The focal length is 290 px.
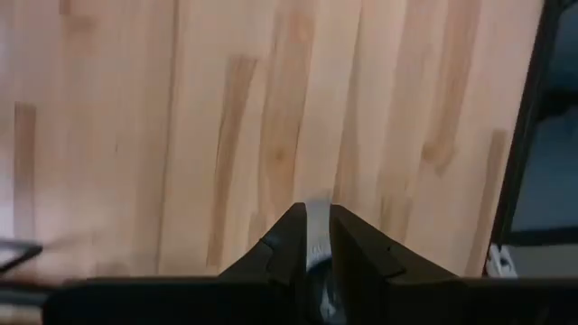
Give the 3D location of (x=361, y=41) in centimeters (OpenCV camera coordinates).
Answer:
(7.3, -12.9, 30.3)

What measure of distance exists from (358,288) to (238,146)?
257mm

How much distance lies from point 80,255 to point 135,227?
7.2cm

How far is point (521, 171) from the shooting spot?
32.2 centimetres

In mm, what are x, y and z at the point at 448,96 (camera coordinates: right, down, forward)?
(168, -74, 311)

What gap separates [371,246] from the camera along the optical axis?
0.233 feet

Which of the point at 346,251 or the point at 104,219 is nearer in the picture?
the point at 346,251

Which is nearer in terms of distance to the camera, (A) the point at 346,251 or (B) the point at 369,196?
(A) the point at 346,251

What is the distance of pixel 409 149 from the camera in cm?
31.8

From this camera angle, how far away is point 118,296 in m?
0.03

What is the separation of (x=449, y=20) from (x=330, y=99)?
0.15 m

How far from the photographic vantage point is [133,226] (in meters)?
0.32

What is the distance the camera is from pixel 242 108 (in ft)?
1.02

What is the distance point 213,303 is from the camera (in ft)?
0.11

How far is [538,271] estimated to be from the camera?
0.34 meters

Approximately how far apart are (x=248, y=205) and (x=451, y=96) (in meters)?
0.25

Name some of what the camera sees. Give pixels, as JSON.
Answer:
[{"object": "pale can", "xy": [317, 236]}]
